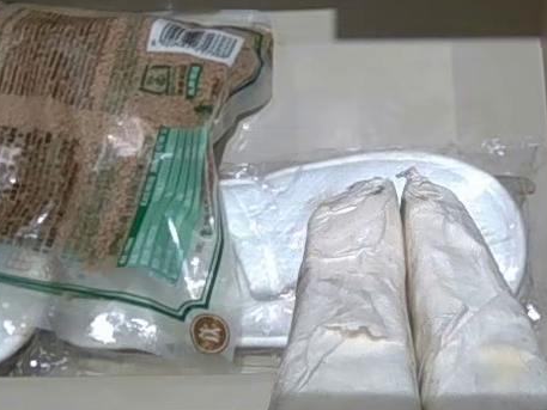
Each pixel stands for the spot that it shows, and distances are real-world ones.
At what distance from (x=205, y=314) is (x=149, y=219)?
6.0cm

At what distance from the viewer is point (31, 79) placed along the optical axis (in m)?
0.443

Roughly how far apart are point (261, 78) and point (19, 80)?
0.137m

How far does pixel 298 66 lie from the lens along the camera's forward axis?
19.09 inches

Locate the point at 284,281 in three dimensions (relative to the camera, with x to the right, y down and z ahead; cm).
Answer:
(0.7, 4.2, 40.8)

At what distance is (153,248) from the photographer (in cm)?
40.4

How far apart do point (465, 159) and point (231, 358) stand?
18.2 centimetres

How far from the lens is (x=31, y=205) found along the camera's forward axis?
0.417 metres

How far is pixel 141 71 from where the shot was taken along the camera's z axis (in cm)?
44.8

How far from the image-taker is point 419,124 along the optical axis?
0.465m

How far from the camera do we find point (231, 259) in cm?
41.2

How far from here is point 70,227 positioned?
0.413 meters

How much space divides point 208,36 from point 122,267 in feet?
0.483

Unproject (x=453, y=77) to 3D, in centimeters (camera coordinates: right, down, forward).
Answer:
(11.2, -7.7, 47.0)

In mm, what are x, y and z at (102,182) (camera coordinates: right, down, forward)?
(-91, -11, 425)

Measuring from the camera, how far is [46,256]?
1.323 ft
